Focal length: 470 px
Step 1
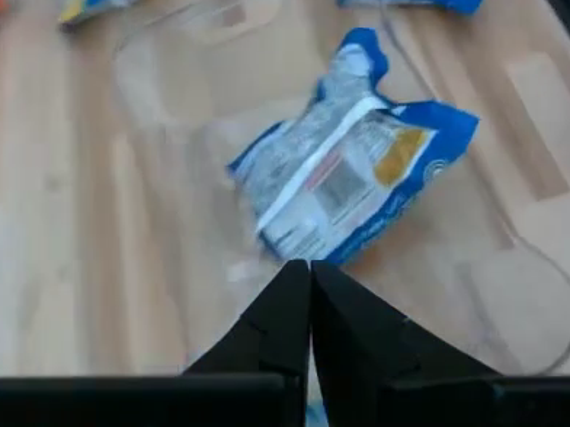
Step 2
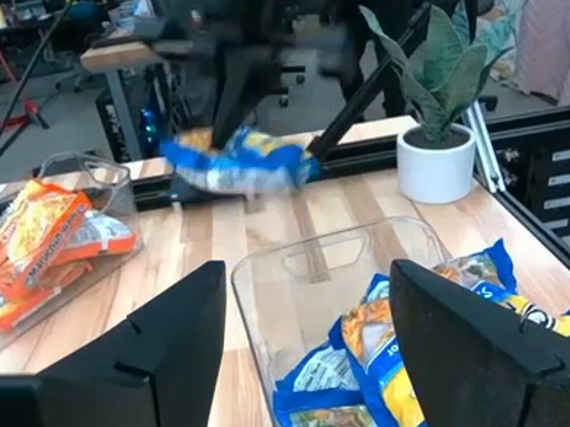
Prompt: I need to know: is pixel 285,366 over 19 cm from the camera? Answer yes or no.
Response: Yes.

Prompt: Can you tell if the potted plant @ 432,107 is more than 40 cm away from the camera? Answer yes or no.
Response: Yes.

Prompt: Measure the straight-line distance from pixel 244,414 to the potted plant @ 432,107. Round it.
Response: 40 cm.

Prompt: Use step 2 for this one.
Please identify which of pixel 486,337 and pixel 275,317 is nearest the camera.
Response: Pixel 486,337.

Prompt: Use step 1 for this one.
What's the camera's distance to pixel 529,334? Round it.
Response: 30 cm.

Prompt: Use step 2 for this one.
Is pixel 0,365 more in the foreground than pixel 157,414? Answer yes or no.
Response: No.

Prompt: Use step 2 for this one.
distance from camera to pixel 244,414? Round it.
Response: 39 cm.

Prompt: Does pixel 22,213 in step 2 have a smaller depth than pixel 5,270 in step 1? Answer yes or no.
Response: No.

